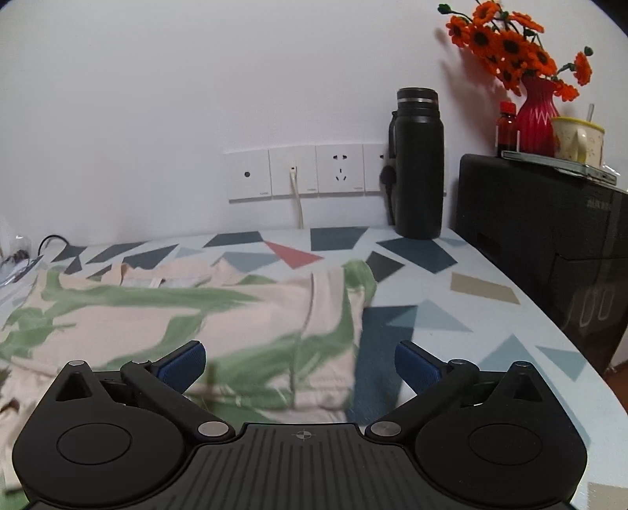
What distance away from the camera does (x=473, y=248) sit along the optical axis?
0.41m

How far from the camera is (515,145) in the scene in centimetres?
35.3

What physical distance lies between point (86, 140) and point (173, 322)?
0.58 metres

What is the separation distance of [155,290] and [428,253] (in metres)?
0.37

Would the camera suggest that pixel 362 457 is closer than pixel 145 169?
Yes

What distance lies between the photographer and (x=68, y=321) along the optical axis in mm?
253

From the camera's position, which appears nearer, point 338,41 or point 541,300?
point 541,300

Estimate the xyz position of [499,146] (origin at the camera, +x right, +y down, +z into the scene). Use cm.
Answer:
(33.5, -21.3, 37.4)

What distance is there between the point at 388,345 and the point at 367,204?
36.2 centimetres

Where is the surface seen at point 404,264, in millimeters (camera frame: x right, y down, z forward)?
(139, -12, 375)

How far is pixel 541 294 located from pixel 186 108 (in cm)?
65.9

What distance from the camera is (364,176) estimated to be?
51.5 cm

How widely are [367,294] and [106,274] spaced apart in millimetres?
385

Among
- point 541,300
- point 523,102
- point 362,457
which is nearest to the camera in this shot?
point 362,457

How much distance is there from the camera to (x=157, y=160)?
52.2 centimetres

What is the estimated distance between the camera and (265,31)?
408 millimetres

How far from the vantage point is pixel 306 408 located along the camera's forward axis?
0.16m

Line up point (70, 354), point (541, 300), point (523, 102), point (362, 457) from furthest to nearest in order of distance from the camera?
point (523, 102)
point (541, 300)
point (70, 354)
point (362, 457)

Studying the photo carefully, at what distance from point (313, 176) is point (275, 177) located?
7.1cm

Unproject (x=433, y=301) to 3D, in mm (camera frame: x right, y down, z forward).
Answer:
(140, 30, 286)

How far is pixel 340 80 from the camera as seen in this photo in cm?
44.7

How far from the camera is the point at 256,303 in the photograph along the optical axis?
0.27 metres

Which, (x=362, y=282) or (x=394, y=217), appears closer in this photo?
(x=362, y=282)
